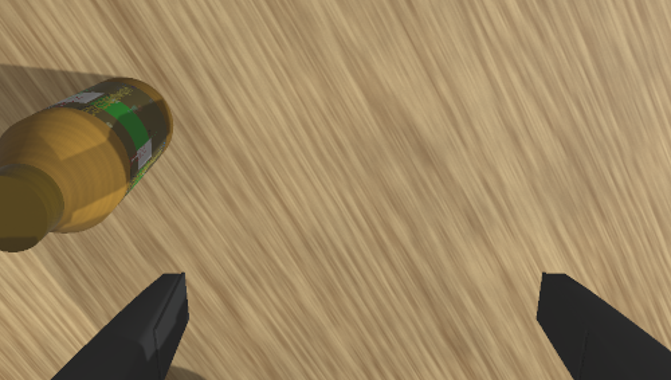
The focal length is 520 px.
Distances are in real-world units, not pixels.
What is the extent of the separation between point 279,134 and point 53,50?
13.7 cm

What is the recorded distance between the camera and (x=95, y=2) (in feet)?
0.91

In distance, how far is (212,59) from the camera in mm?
291

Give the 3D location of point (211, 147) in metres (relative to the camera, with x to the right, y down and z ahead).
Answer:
(-0.075, -0.026, 0.311)

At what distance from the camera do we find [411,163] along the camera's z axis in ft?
1.05

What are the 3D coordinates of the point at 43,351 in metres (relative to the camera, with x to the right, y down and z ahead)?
(-0.200, 0.109, 0.362)

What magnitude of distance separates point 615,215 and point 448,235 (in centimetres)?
10.6

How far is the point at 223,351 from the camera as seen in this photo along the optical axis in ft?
1.20

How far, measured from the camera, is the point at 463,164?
1.056 ft

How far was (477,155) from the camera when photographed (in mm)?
320

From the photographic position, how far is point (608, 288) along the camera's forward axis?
1.179 ft

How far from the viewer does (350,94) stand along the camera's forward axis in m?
0.30
